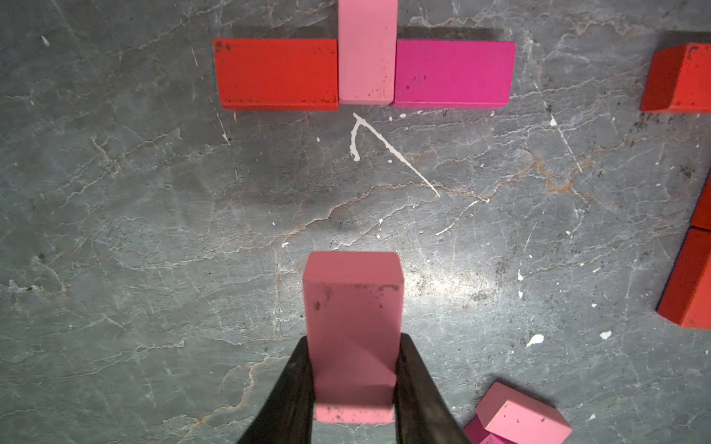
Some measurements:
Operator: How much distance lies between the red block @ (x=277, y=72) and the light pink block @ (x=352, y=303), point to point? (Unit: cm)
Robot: I'd say 11.2 centimetres.
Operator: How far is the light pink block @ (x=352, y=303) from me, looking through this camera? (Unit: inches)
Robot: That's 2.7 inches.
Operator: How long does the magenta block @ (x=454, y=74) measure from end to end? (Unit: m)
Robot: It comes to about 0.060 metres.
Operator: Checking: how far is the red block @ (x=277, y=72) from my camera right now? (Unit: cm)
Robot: Its depth is about 12.4 centimetres.
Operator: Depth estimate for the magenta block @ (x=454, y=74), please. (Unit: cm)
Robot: Its depth is about 12.6 centimetres.
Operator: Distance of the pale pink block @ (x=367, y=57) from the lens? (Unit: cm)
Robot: Maybe 12.4 centimetres.
